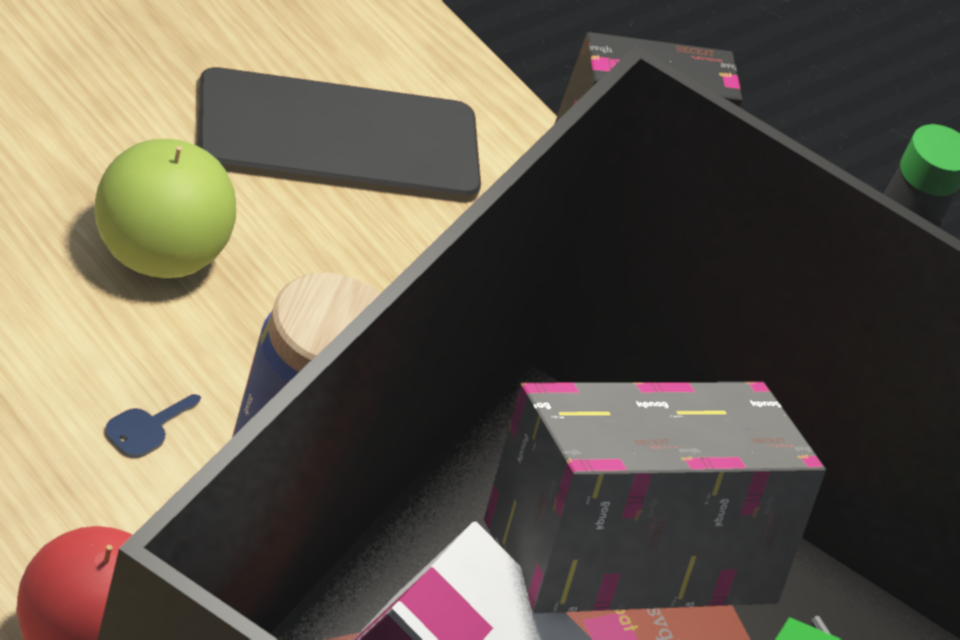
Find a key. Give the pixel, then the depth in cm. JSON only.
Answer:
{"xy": [144, 427], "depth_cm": 130.0}

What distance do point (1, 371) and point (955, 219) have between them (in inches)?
62.39

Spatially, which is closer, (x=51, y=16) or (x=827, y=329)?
(x=827, y=329)

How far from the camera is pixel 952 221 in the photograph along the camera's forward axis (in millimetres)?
2707

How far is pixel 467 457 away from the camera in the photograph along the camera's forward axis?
1.34 m

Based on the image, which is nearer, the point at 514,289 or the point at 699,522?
the point at 699,522

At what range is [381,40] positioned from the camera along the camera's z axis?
5.056 feet

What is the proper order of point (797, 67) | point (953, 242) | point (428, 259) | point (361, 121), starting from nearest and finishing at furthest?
1. point (428, 259)
2. point (953, 242)
3. point (361, 121)
4. point (797, 67)

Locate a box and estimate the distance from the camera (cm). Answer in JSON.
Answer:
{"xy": [651, 495], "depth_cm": 111.9}

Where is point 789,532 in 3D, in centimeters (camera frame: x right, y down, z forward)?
(13.5, 9.3, 115.9)

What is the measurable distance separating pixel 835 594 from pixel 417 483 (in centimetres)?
21.9

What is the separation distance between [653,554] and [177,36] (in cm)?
51.0

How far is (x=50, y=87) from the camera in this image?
1448mm

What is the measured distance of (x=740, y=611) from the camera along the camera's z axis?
1.31 meters

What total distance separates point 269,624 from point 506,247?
8.10 inches

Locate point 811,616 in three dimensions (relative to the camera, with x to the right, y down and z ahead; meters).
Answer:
(0.166, 0.148, 1.322)

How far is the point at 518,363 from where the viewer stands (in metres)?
1.39

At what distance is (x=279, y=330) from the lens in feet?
3.90

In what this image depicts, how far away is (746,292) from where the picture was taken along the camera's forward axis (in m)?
1.28
